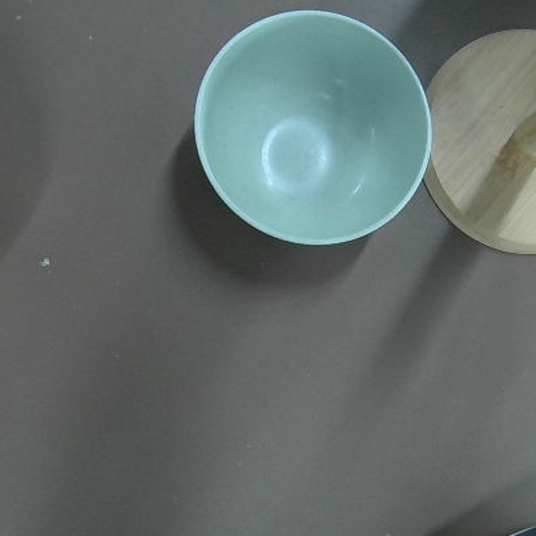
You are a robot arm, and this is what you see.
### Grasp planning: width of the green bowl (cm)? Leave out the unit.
13.3

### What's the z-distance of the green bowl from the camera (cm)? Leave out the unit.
39.2

